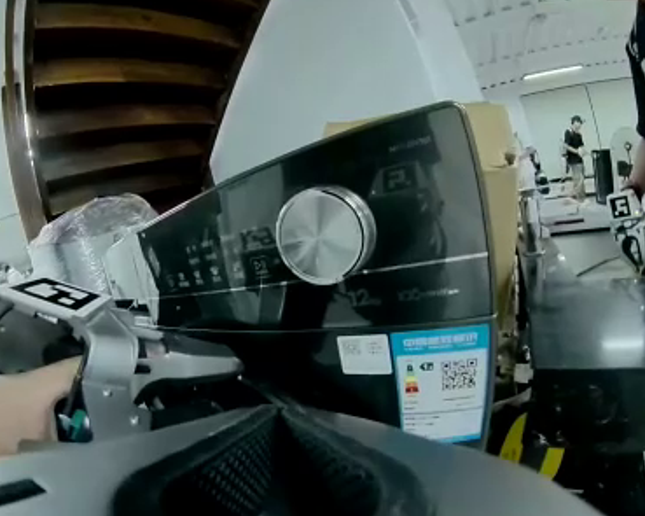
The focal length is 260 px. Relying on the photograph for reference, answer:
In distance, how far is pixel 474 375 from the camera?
165 mm

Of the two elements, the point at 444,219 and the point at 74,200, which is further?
the point at 74,200

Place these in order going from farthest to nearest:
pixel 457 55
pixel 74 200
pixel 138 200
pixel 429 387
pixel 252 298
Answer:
pixel 457 55
pixel 74 200
pixel 138 200
pixel 252 298
pixel 429 387

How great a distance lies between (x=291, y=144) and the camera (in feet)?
4.993

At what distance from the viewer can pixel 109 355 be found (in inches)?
4.28

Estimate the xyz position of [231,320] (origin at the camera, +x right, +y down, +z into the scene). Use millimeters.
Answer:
(-87, 61, 238)

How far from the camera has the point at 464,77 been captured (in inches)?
59.99

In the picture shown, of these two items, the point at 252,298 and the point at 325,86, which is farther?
the point at 325,86

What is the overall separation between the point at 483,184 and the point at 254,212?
157 millimetres

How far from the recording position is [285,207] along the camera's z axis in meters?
0.173

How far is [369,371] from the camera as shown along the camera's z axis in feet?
0.631

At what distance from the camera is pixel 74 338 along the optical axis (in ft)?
0.366

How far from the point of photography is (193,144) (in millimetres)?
1746

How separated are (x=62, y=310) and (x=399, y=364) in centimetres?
22.5

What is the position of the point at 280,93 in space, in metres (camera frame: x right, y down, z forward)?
(-0.225, -0.980, 1.426)

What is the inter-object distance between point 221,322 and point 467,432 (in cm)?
24.1

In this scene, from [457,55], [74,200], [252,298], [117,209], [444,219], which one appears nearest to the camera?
[444,219]

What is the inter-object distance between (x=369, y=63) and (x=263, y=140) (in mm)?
782

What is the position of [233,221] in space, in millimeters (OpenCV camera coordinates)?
(-73, -31, 209)

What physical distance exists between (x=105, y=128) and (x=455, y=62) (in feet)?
7.080

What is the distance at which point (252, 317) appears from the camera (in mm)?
226

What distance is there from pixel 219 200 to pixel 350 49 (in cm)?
142.8

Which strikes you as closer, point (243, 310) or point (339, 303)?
point (339, 303)
